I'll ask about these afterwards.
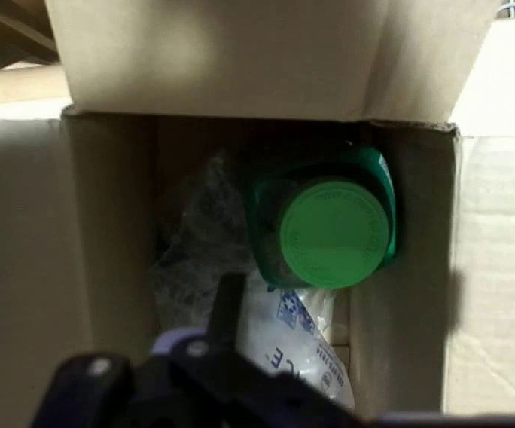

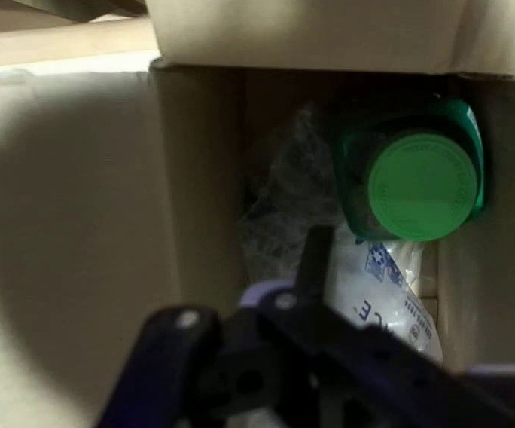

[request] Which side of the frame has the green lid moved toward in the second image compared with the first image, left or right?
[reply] right
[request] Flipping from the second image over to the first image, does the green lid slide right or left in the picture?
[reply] left
